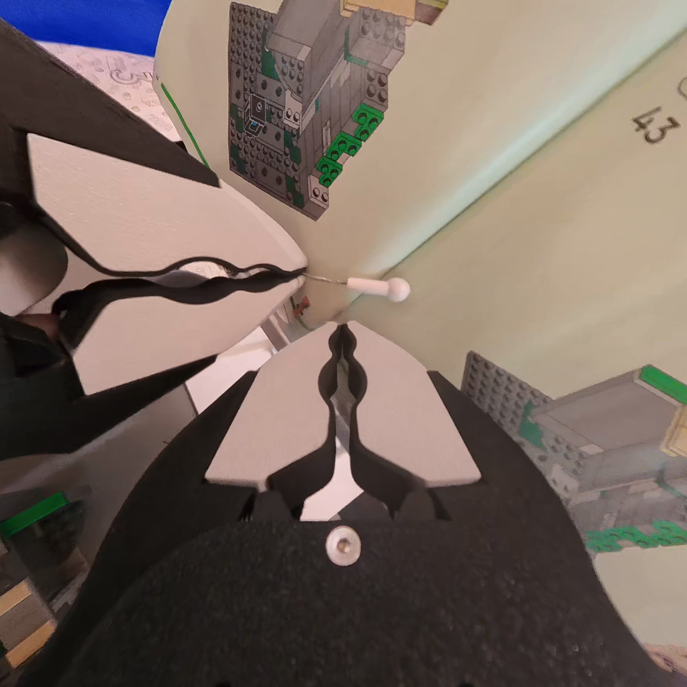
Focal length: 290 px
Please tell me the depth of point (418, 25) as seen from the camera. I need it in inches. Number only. 3.6
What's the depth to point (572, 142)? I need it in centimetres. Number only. 8.9
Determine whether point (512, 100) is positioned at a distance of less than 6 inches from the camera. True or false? true
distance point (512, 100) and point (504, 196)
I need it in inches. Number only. 1.0
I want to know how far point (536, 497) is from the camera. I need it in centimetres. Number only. 6.0
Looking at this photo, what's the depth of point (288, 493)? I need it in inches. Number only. 2.7
